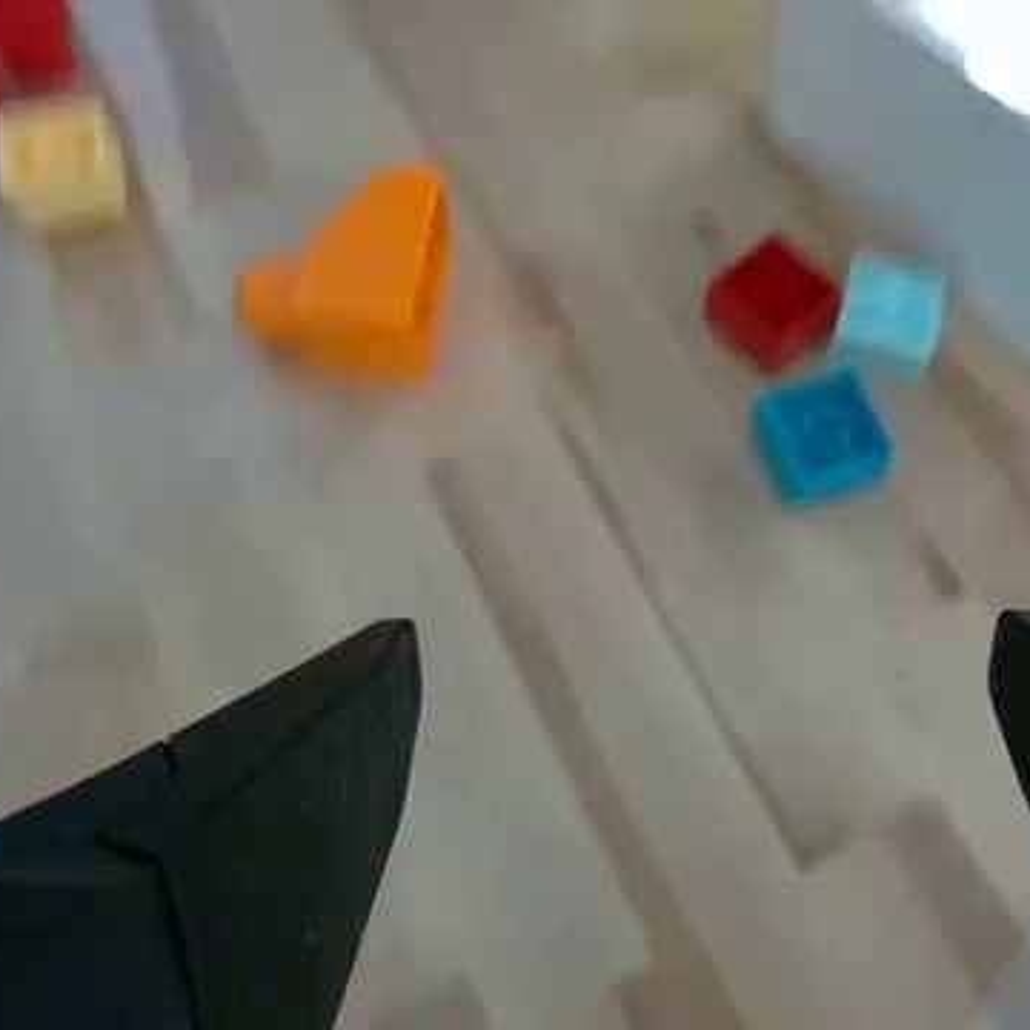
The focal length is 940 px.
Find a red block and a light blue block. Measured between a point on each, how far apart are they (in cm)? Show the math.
Red block: at (773, 298), depth ≈ 29.7 cm
Light blue block: at (888, 330), depth ≈ 29.7 cm
Difference in the image plane ≈ 3.8 cm
Depth difference = 29.7 - 29.7 = 0.0 cm
Distance = √(difference in the image plane² + depth difference²) = √(3.8² + 0.0²) = 3.8 cm
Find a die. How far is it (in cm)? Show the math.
Position in the image: (61, 170)
Edge pixels: (51, 98), (70, 226)
Apparent size = √((70 - 51)² + (226 - 98)²) = 129 px
True size ≈ 4.4 cm
Depth = focal length × true size / apparent size = 940 × 4.4 / 129 = 32.1 cm
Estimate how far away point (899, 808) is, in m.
0.25
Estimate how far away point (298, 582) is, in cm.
27.0
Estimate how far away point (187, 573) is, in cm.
26.9
